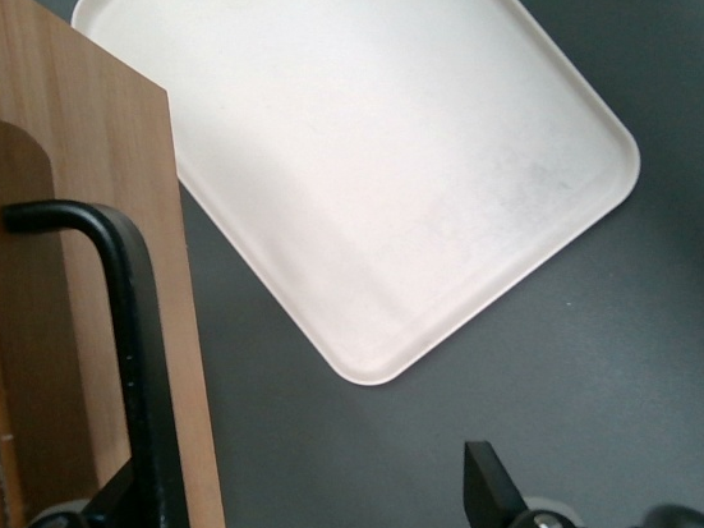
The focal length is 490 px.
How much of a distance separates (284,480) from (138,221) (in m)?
0.284

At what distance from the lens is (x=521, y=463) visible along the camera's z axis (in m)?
0.376

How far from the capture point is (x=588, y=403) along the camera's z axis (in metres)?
0.367

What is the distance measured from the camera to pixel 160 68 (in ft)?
1.283

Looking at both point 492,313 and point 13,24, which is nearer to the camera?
point 13,24

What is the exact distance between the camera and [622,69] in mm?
350

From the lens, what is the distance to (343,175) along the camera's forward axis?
1.246 ft

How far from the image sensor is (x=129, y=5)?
39.1cm

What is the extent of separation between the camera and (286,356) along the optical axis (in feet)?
1.295

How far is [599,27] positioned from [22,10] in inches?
13.79

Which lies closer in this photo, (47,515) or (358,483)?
(47,515)

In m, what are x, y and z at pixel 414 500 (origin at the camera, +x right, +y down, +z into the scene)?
(0.050, 0.191, 0.389)

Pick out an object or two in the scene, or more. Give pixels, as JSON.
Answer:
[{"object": "dark wire handle", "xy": [141, 371]}]

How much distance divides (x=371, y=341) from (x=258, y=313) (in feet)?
0.306

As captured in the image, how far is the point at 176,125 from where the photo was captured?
1.287 ft

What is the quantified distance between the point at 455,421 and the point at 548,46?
0.930 ft

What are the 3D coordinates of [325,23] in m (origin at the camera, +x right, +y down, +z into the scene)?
(-0.020, -0.180, 0.374)
